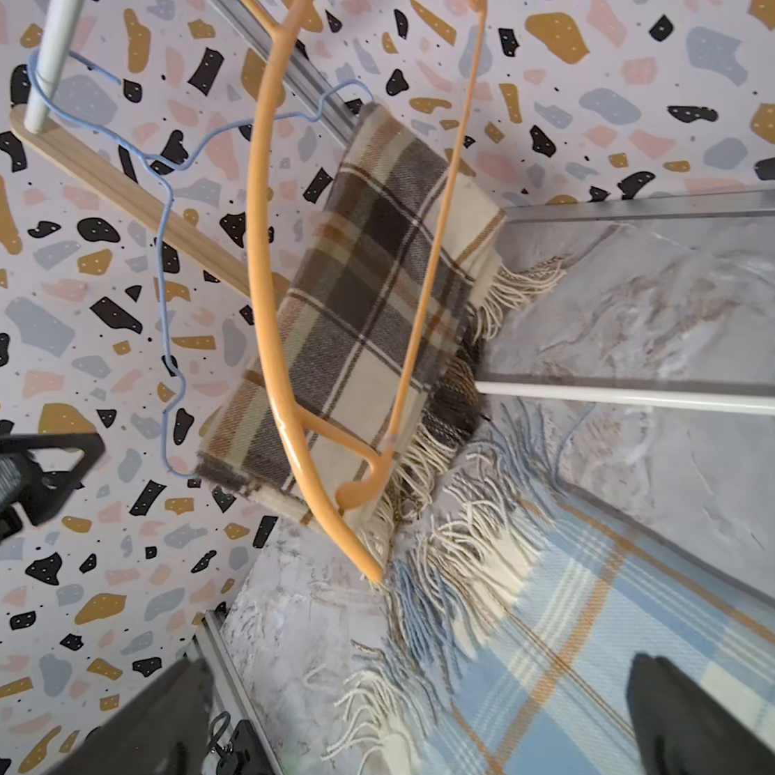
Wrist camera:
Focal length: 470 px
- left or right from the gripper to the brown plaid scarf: left
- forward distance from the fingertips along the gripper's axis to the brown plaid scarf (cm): 37.9
